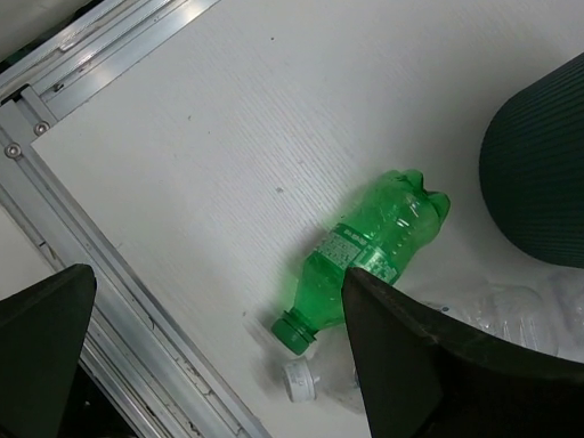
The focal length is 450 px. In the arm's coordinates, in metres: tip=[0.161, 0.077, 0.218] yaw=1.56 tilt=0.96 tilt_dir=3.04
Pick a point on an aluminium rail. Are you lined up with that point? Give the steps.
Aluminium rail: at (139, 323)
Spot straight below the gripper: (195, 265)
Error right in the picture ≈ -0.045 m
Error up in the picture ≈ -0.046 m
Picture right, in the arm's axes = (cos(yaw), sin(yaw)) = (cos(1.56), sin(1.56)) = (0.011, 1.000)
Picture up, in the arm's axes = (-sin(yaw), cos(yaw)) = (-1.000, 0.011)
Move = error right × picture right + error up × picture up = -0.045 × (0.011, 1.000) + (-0.046) × (-1.000, 0.011) = (0.046, -0.046) m
New position = tip + move = (0.161, 0.077) + (0.046, -0.046) = (0.207, 0.031) m
Length of the move = √(0.046² + (-0.046)²) = 0.065 m
Lined up (within 0.02 m)? 0.065 ≥ 0.02, so no
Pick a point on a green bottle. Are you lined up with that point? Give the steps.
Green bottle: at (365, 248)
Spot straight below the gripper: (195, 265)
Error right in the picture ≈ 0.117 m
Error up in the picture ≈ 0.013 m
Picture right, in the arm's axes = (cos(yaw), sin(yaw)) = (cos(1.56), sin(1.56)) = (0.011, 1.000)
Picture up, in the arm's axes = (-sin(yaw), cos(yaw)) = (-1.000, 0.011)
Move = error right × picture right + error up × picture up = 0.117 × (0.011, 1.000) + 0.013 × (-1.000, 0.011) = (-0.012, 0.117) m
New position = tip + move = (0.161, 0.077) + (-0.012, 0.117) = (0.149, 0.194) m
Length of the move = √((-0.012)² + 0.117²) = 0.118 m
Lined up (within 0.02 m)? 0.118 ≥ 0.02, so no
